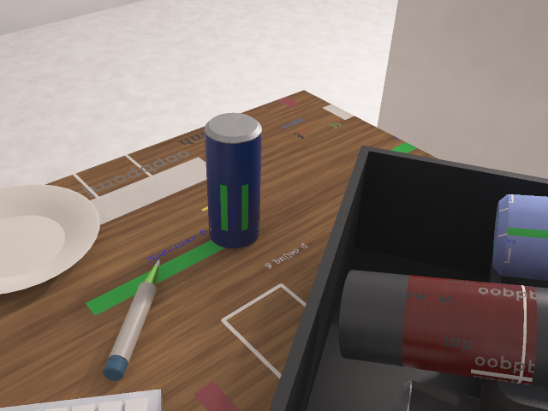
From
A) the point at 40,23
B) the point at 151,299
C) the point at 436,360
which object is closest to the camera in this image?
the point at 436,360

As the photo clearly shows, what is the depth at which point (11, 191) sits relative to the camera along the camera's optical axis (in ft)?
2.028

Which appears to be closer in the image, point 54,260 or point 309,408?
point 309,408

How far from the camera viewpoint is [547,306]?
328 mm

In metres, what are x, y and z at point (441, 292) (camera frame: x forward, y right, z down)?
(0.349, 0.104, 0.054)

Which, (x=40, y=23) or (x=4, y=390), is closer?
(x=4, y=390)

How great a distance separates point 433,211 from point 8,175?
1559 millimetres

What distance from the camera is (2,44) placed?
257.1 cm

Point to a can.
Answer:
(233,179)

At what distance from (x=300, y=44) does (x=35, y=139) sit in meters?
1.340

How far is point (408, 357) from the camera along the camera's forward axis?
1.149 ft

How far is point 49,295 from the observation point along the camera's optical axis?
0.520 meters

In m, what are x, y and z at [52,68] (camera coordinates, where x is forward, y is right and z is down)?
(2.390, -0.942, -0.585)

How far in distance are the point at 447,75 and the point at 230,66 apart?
1.653 meters

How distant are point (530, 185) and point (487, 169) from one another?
3.8 cm

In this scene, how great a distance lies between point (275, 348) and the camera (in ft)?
1.577

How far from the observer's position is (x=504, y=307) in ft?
1.092

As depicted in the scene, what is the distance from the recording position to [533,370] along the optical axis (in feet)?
1.066
